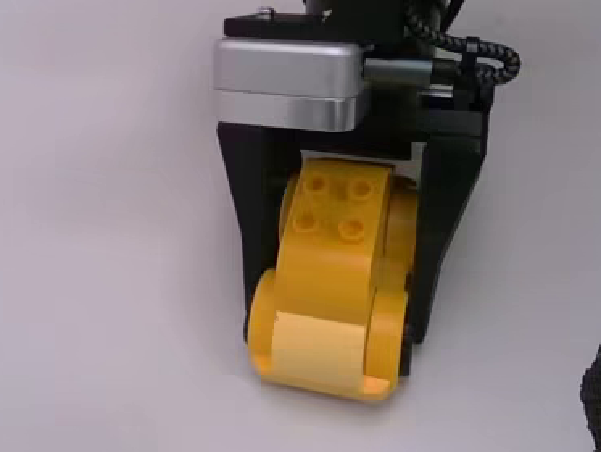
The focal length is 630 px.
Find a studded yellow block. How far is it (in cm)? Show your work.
Location: (327, 312)
Edges: (318, 389), (347, 162)
Size in pixels = √((347 − 318)² + (389 − 162)²) = 229 px
Physical size ≈ 8.2 cm
Depth = focal length × physical size ÷ size in pixels = 630 × 8.2 ÷ 229 = 22.6 cm
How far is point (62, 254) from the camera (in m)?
0.294
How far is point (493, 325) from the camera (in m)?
0.247
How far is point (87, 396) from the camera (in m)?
0.248
